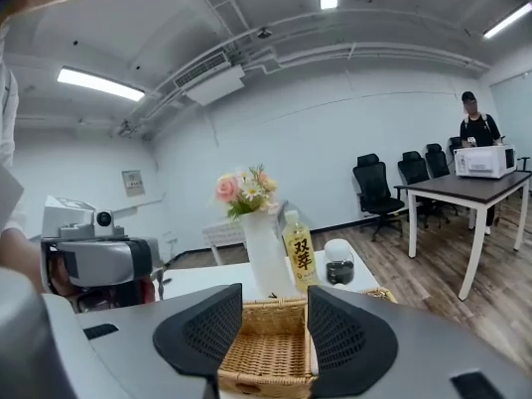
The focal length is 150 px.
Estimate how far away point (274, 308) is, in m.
0.228
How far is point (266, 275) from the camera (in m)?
0.341
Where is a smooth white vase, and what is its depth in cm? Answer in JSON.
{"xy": [265, 250], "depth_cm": 33.6}
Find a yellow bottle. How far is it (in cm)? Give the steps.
Location: (296, 234)
Edge pixels: (288, 254), (312, 248)
Span in pixels = √((312 − 288)² + (254 − 248)²) = 25 px
Real span ≈ 5.5 cm
Distance from the camera = focal length × real span ÷ span in pixels = 150 × 5.5 ÷ 25 = 33.0 cm
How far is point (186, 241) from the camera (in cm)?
299.5
